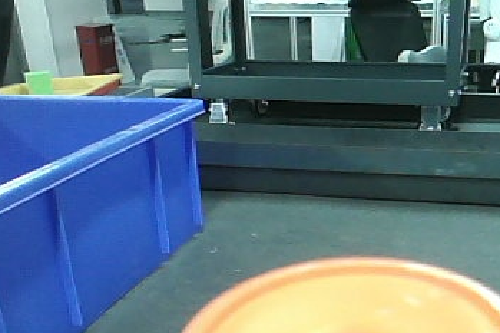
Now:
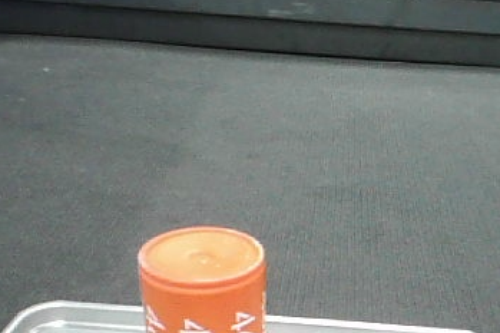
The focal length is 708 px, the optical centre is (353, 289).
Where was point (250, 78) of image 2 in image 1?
[418, 237]
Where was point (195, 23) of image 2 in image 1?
[372, 180]
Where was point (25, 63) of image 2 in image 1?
[238, 228]
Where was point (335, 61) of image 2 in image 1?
[494, 211]
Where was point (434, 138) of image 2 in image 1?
out of view
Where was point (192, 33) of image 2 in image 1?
[369, 188]
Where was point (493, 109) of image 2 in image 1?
out of view
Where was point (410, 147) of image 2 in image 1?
out of view
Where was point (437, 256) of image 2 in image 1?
out of view
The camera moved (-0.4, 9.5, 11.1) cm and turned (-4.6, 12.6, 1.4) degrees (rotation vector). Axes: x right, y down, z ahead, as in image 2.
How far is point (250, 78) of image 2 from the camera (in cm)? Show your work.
Match in image 1: (418, 237)
Lens distortion: small
Corrected for the turn = (418, 237) rotated by (4.6, -12.6, -1.4) degrees = (259, 179)
Parallax in y = 179 - 78 = 101 px
Pixels from centre = 179 - 289 = -110 px
Depth = (focal length × move down - pixels from centre × move ahead) / parallax = (708 × 9.5 - (-110) × 11.1) / 101 = (6726 - (-1221)) / 101 = 7947 / 101 = 78.7 cm
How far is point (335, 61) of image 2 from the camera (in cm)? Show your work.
Match in image 1: (494, 211)
Lens distortion: small
Corrected for the turn = (494, 211) rotated by (4.6, -12.6, -1.4) degrees = (335, 153)
Parallax in y = 153 - 61 = 92 px
Pixels from centre = 153 - 289 = -136 px
Depth = (focal length × move down - pixels from centre × move ahead) / parallax = (708 × 9.5 - (-136) × 11.1) / 92 = (6726 - (-1509.6)) / 92 = 8235.6 / 92 = 89.5 cm
